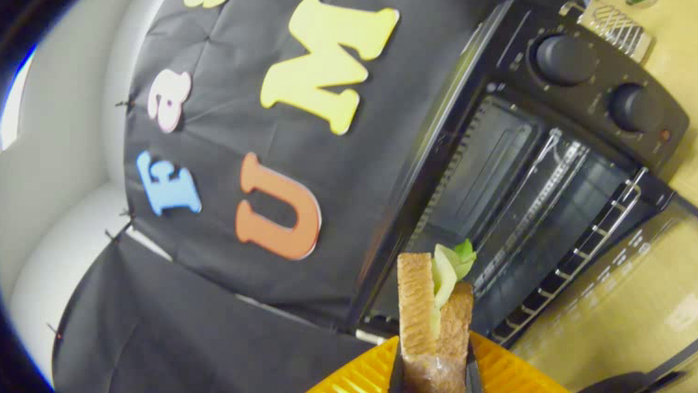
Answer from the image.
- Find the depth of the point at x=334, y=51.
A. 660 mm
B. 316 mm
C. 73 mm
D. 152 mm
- A.
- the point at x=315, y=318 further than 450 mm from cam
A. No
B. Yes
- B.
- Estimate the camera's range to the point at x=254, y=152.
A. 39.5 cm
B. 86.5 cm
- B.
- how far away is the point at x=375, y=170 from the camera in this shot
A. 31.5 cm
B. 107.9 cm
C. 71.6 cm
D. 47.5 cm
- C.
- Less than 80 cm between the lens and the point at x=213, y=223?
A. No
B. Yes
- A.
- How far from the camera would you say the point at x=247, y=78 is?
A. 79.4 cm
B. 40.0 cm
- A.
